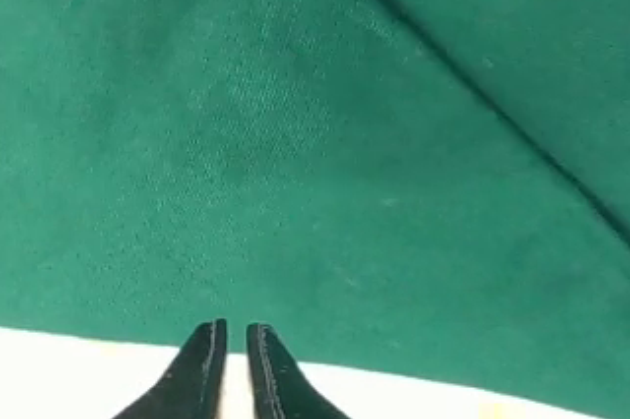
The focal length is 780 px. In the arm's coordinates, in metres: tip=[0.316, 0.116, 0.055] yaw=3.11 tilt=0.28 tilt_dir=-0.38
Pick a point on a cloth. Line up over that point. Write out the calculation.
Cloth: at (186, 56)
Where the gripper would land: (287, 187)
Gap right in the picture ≈ -0.023 m
Gap up in the picture ≈ 0.032 m
Picture right, in the arm's axes = (cos(yaw), sin(yaw)) = (cos(3.11), sin(3.11)) = (-1.000, 0.032)
Picture up, in the arm's axes = (-sin(yaw), cos(yaw)) = (-0.032, -1.000)
Move = gap right × picture right + gap up × picture up = -0.023 × (-1.000, 0.032) + 0.032 × (-0.032, -1.000) = (0.022, -0.033) m
Goal = tip + move = (0.316, 0.116) + (0.022, -0.033) = (0.338, 0.083) m
Length of the move = √(0.022² + (-0.033)²) = 0.040 m
Lined up already (within 0.02 m)? 0.040 ≥ 0.02, so no
